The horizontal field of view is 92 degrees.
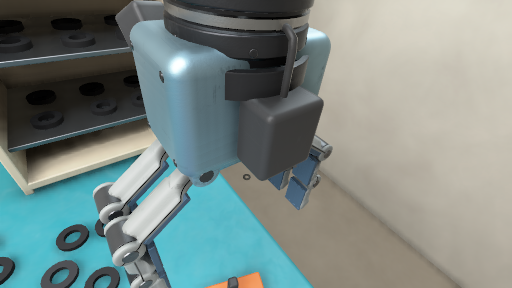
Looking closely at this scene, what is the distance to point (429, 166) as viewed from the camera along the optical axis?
123.9cm

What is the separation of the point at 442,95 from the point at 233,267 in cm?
114.9

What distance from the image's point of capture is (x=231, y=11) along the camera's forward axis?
8.3 cm

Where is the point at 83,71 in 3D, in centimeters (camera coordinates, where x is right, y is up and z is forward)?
(-58.3, 24.5, 83.6)

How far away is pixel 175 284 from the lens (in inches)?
19.52

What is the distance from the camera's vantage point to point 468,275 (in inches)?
49.50

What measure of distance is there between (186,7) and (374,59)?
141.7 cm

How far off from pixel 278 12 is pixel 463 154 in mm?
1378

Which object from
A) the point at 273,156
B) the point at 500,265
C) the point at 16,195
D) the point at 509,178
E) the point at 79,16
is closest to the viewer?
the point at 273,156

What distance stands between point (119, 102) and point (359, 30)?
1.203 meters

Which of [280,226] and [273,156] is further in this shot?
[280,226]

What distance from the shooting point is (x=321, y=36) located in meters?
0.118

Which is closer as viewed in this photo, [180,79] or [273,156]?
[180,79]

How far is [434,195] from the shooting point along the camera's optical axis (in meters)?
1.265

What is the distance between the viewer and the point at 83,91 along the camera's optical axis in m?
0.747

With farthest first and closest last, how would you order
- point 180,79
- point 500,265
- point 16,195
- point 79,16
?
1. point 500,265
2. point 79,16
3. point 16,195
4. point 180,79

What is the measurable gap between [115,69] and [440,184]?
1.532 meters

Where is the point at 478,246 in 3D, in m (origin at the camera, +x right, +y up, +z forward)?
(1.059, -0.488, 1.177)

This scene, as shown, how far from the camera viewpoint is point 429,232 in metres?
1.350

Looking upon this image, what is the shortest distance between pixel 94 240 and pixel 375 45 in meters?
1.399

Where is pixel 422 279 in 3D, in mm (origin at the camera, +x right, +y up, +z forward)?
(888, -722, 1319)

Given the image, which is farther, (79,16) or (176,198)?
(79,16)

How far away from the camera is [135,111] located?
2.347 feet
